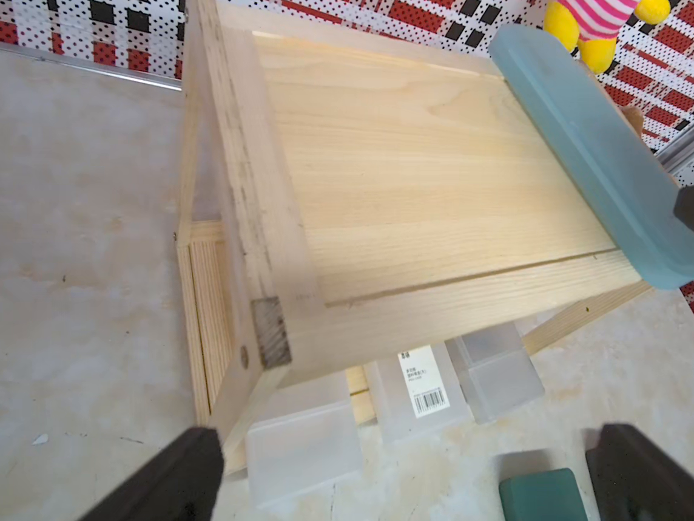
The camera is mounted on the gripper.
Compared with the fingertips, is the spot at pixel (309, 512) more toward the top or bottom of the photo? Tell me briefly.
The spot at pixel (309, 512) is closer to the bottom edge than the fingertips.

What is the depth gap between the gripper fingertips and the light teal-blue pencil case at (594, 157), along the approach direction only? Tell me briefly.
About 19.5 cm, forward only.

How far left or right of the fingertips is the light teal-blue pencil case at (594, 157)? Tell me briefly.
Probably 12.4 cm right.

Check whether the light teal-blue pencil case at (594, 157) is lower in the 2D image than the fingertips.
No.

